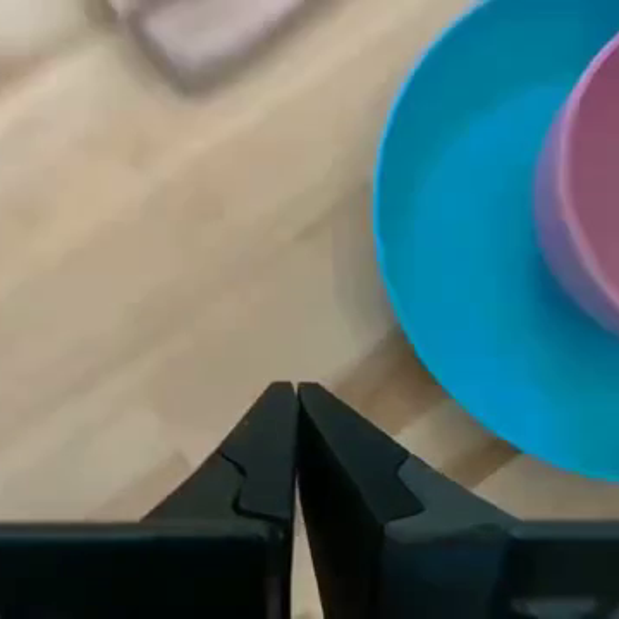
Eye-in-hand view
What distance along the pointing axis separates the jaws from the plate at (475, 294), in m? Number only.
0.178
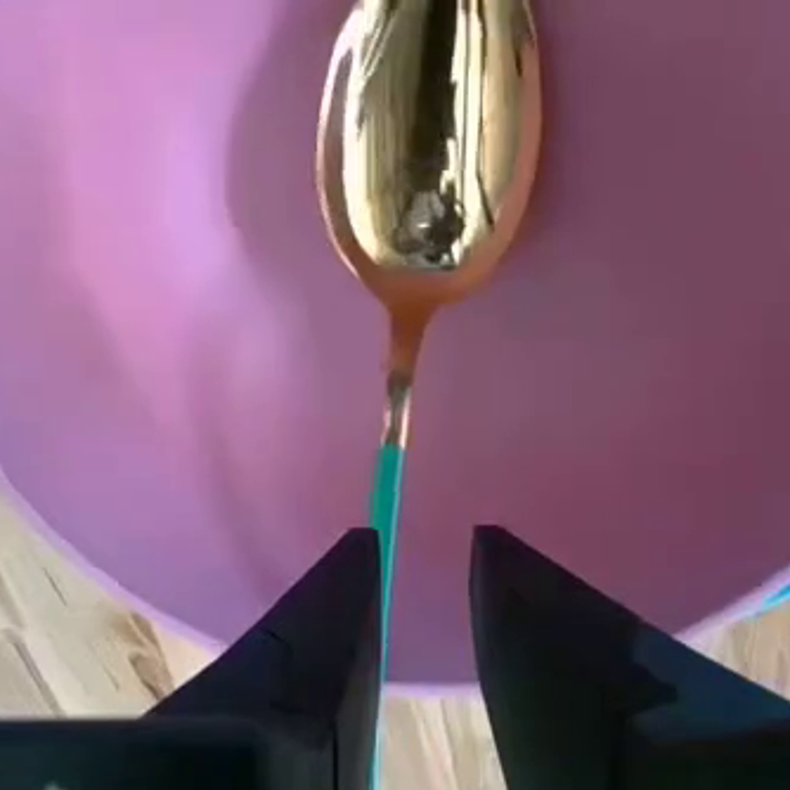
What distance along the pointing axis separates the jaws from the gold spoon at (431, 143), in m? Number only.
0.041
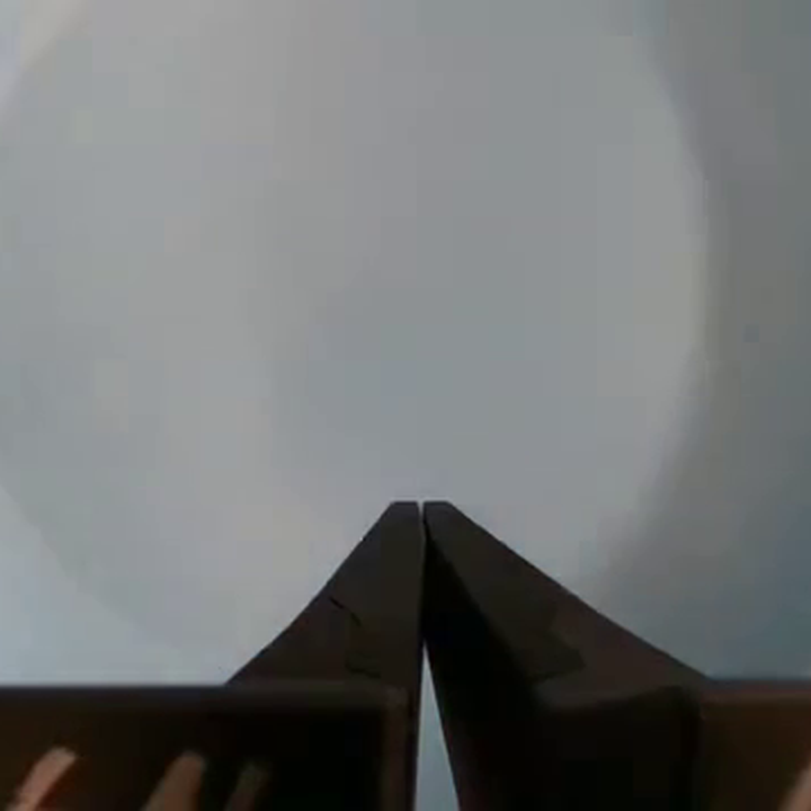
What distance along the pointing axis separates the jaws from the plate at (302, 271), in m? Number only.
0.077
